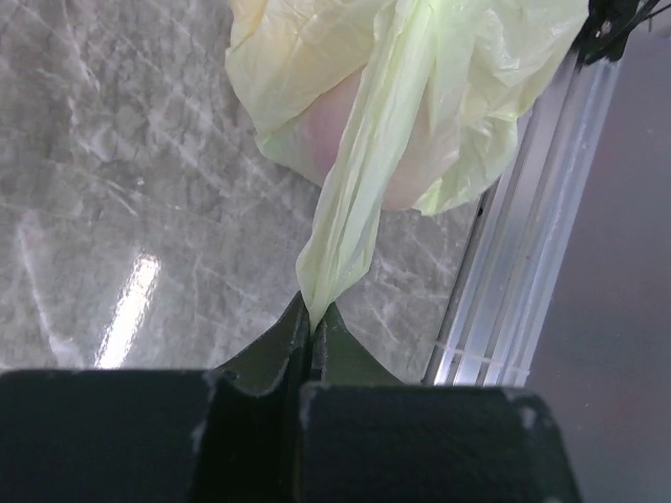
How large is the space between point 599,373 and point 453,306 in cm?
17.3

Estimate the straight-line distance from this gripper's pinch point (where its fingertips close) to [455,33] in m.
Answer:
0.103

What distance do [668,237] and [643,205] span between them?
46 mm

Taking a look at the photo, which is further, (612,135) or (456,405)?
(612,135)

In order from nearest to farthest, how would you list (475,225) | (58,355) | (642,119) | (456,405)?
(456,405)
(58,355)
(475,225)
(642,119)

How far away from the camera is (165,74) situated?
0.935 feet

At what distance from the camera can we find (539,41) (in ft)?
0.523

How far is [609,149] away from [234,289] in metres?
0.374

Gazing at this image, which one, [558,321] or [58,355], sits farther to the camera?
[558,321]

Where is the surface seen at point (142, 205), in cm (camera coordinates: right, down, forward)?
(-13.2, -3.3, 28.2)

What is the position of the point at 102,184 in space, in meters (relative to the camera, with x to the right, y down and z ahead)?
(-0.157, -0.047, 0.275)

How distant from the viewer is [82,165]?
0.272 m

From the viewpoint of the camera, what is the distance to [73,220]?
0.271m

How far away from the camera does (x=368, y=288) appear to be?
12.85 inches

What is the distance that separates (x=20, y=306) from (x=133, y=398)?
29.7cm

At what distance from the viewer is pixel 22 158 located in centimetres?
26.2

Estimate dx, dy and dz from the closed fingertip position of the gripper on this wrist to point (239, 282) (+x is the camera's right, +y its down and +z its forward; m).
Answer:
(-0.063, 0.003, 0.150)

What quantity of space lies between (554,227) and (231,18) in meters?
0.324

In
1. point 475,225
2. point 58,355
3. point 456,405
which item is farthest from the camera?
point 475,225

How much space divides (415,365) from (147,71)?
300 millimetres

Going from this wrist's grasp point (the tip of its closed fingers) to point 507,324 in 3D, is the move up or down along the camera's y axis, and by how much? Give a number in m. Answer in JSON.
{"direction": "down", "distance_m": 0.044}

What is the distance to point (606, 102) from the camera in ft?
1.281

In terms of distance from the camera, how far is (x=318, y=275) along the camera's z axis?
0.125 meters

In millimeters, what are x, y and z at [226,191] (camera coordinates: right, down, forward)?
(-77, -46, 297)

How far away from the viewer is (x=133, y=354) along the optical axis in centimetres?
28.1

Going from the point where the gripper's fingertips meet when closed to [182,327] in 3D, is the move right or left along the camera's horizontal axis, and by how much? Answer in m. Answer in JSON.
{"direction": "left", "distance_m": 0.101}

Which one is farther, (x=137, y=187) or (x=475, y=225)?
(x=475, y=225)
